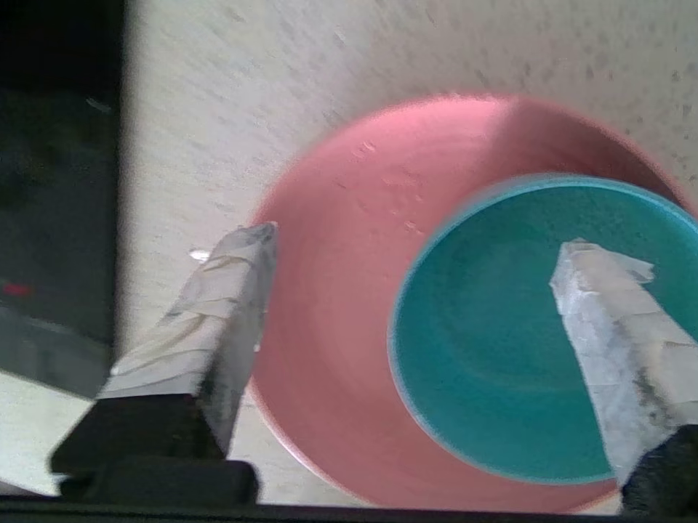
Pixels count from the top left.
Estimate depth: the pink plate at [340, 305]. Use a full sentence.
The pink plate at [340, 305] sits 209 millimetres from the camera.
Tell me the depth offset from point [414, 491] to point [59, 348]. Use a full sentence.
The camera's distance to point [59, 348] is greater than its distance to point [414, 491] by 38 millimetres.
From this vantage point, how far off is point [173, 285]? Use a full sentence.
From the viewpoint of this photo, point [173, 285] is 234 millimetres away.
For this image, is point [535, 353] less than 300 millimetres away from the camera? Write 1 for yes and 0 for no.
1
I need to know which of point [50, 391] and point [531, 430] is farther from the camera. Use a full sentence.
Comparing point [50, 391] with point [531, 430], the object at greater depth is point [50, 391].
Would you say point [195, 124] lies more than 500 millimetres from where the camera is? Write 1 for yes and 0 for no.
0
